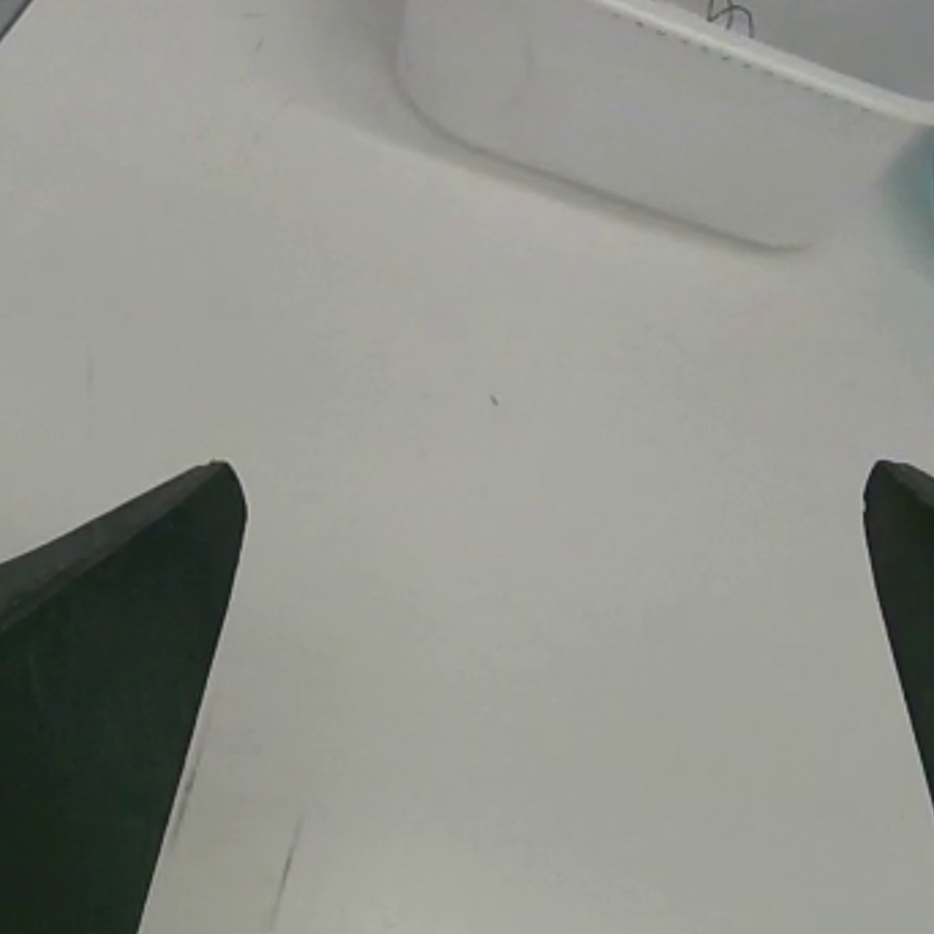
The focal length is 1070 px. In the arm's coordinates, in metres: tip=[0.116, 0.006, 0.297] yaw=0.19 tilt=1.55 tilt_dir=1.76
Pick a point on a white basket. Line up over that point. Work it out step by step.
White basket: at (739, 96)
Spot straight below the gripper: (277, 903)
Offset right in the picture ≈ 0.159 m
Offset up in the picture ≈ 0.368 m
Picture right, in the arm's axes = (cos(yaw), sin(yaw)) = (cos(0.19), sin(0.19)) = (0.982, 0.189)
Picture up, in the arm's axes = (-sin(yaw), cos(yaw)) = (-0.189, 0.982)
Move = offset right · picture right + offset up · picture up = 0.159 · (0.982, 0.189) + 0.368 · (-0.189, 0.982) = (0.087, 0.391) m
Goal = tip + move = (0.116, 0.006) + (0.087, 0.391) = (0.203, 0.397) m
Distance to move = √(0.087² + 0.391²) = 0.401 m
Lined up to begin with (within 0.02 m)? 0.401 ≥ 0.02, so no
